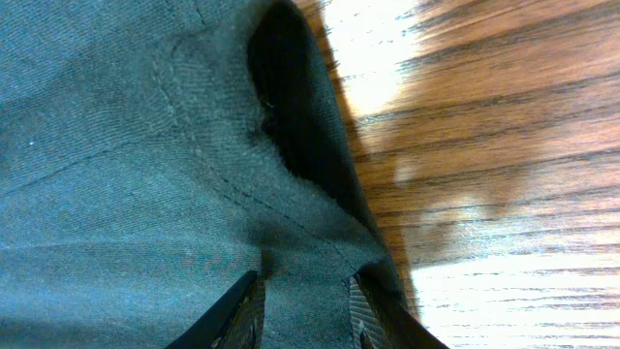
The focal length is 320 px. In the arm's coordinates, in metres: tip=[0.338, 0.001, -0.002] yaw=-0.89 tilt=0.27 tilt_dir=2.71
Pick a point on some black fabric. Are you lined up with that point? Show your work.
Black fabric: pixel (179, 185)
Going straight down, the gripper lands at: (309, 279)
Error right in the picture: about -0.038 m
Error up in the picture: about 0.029 m
Picture right, in the arm's axes = (cos(yaw), sin(yaw)) = (cos(-0.89), sin(-0.89)) = (0.629, -0.777)
Picture up, in the arm's axes = (-sin(yaw), cos(yaw)) = (0.777, 0.629)
Move = error right * picture right + error up * picture up = -0.038 * (0.629, -0.777) + 0.029 * (0.777, 0.629) = (-0.001, 0.048) m
New position = tip + move = (0.338, 0.001) + (-0.001, 0.048) = (0.337, 0.049) m
Distance to move = sqrt((-0.001)^2 + 0.048^2) = 0.048 m
Lined up (within 0.02 m)? 0.048 >= 0.02, so no
